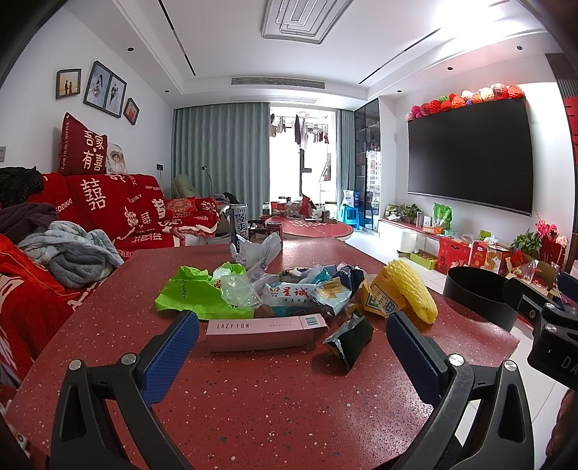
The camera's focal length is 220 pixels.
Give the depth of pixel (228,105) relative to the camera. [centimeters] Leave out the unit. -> 321.7
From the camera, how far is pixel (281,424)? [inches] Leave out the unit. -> 6.2
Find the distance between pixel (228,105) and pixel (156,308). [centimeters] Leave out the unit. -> 398.9
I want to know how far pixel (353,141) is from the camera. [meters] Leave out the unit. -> 3.785
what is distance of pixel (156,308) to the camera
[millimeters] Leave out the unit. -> 328
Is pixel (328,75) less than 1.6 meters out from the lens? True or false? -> false
